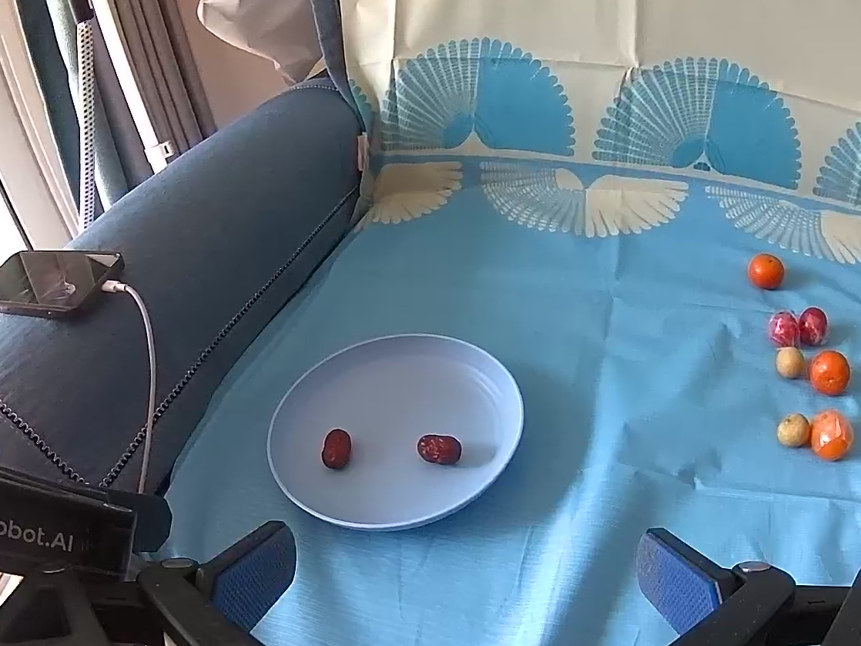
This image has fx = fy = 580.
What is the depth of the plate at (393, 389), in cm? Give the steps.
Physical span ≈ 19.7 cm
Opposite edges: (269, 432), (521, 432)
Apparent span = 521 - 269 = 252 px
Distance = focal length · physical span / apparent span = 580 · 19.7 / 252 = 45.3 cm
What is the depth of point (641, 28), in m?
0.578
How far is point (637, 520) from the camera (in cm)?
36.9
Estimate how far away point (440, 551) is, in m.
0.378
